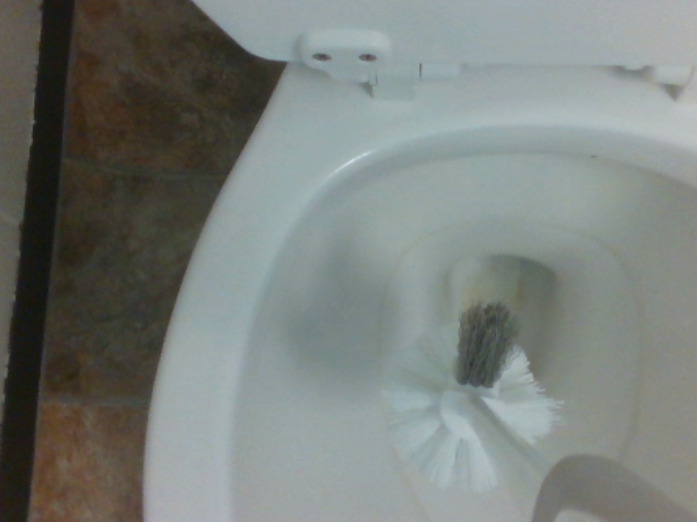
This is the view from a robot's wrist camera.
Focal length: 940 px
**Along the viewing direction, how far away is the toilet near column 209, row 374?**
435 mm

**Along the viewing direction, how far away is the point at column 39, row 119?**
791 mm

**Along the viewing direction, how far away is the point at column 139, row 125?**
861 mm

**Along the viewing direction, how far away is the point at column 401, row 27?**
383 mm

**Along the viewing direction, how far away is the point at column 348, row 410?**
567 mm

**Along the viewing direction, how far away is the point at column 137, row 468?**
825 mm

